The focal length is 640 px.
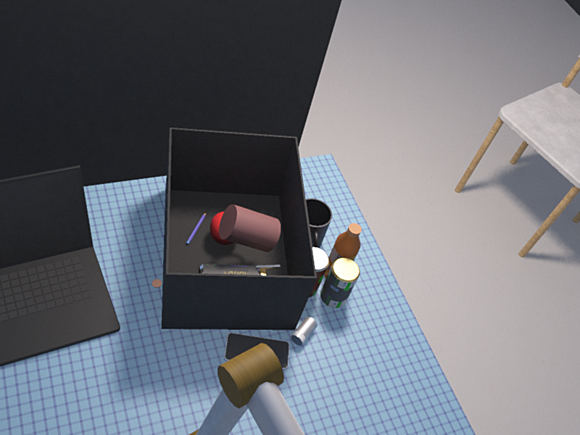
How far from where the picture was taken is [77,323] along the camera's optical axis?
53.54 inches

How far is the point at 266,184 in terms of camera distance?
166.1 cm

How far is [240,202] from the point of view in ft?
5.456

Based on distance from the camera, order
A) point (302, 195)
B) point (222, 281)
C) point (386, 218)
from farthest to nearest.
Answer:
point (386, 218), point (302, 195), point (222, 281)

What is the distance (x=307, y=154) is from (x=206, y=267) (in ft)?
4.522

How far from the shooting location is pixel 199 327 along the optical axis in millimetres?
1413

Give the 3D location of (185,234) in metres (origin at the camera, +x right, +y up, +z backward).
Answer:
(-0.255, -0.042, -1.567)

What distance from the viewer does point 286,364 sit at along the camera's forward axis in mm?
1400

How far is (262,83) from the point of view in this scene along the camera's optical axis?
5.929 feet

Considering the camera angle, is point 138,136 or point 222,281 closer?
point 222,281

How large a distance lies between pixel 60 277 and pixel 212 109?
66.1 centimetres

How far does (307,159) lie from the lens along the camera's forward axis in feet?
5.946

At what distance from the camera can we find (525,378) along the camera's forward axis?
225.4 cm

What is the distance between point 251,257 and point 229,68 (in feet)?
1.723

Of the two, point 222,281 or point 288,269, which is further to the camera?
point 288,269

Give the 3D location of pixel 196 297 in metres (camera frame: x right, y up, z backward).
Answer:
(-0.192, -0.164, -1.313)

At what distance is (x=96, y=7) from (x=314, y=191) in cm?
70.6

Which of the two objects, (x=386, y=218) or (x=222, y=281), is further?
(x=386, y=218)

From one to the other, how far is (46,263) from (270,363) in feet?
2.781

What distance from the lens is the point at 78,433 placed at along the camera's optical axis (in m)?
1.235

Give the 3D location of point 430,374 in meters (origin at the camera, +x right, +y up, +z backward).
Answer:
(0.320, -0.358, -1.464)

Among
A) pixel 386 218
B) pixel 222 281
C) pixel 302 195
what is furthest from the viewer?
pixel 386 218

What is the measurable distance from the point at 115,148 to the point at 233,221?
0.591 m
